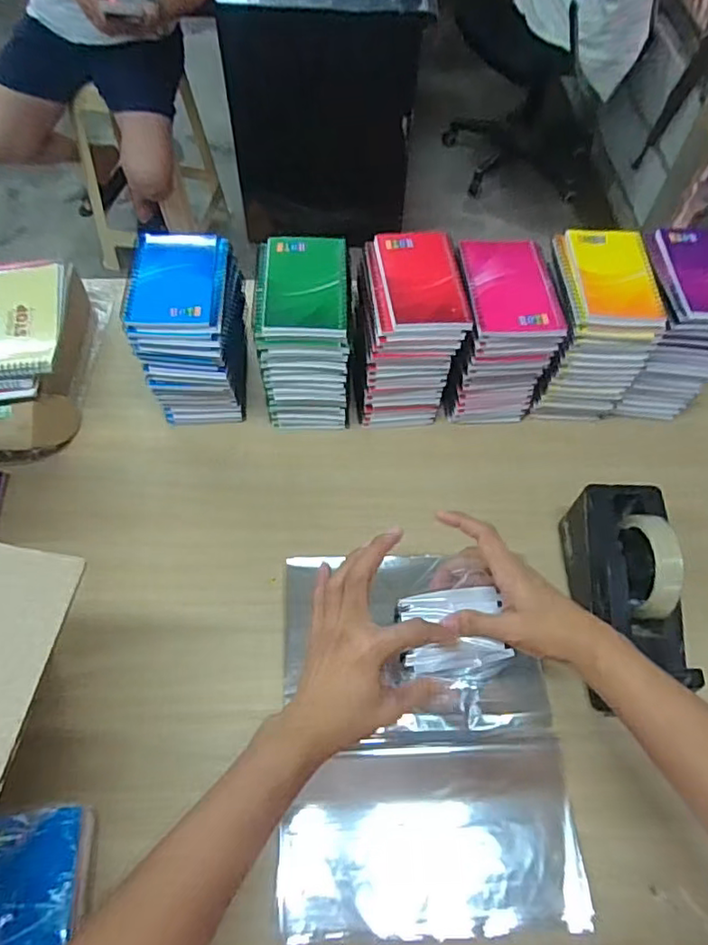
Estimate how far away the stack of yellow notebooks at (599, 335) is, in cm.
67.8
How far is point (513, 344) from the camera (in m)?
0.618
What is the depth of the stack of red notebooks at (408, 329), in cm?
66.6
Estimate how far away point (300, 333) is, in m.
0.610
